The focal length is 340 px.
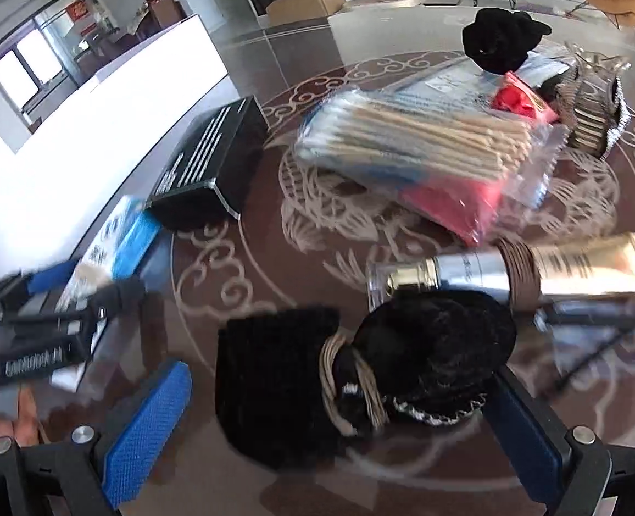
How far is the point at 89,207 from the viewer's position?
10.18 inches

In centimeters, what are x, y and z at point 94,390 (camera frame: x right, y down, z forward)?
(-12.8, 7.4, 15.2)

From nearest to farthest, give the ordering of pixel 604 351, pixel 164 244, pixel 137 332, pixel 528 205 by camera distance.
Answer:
pixel 604 351 → pixel 528 205 → pixel 137 332 → pixel 164 244

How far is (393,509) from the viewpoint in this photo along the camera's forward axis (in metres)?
0.089

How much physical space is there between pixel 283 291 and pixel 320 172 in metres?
0.081

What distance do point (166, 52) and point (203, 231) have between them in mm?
234

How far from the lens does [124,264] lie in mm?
189

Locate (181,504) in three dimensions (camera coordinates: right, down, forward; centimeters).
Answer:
(-5.9, 10.4, 10.8)

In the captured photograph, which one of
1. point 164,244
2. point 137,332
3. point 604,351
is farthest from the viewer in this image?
point 164,244

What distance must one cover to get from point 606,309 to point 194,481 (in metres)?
0.180

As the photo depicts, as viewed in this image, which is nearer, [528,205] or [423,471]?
[423,471]

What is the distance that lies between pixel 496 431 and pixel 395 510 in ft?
0.141

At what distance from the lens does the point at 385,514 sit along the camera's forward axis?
88 mm

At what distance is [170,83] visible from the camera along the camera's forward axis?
29.8 centimetres

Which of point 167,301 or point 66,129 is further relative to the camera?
point 66,129

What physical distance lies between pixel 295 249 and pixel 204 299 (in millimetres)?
54

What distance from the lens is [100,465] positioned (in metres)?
0.053

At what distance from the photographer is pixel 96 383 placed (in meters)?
0.154

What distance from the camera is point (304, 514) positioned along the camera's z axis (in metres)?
0.096

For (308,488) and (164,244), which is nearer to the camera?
(308,488)

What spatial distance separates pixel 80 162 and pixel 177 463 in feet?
0.845

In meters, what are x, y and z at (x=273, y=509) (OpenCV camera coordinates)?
(-0.017, 0.092, 0.100)

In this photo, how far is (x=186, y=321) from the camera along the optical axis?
0.538 ft
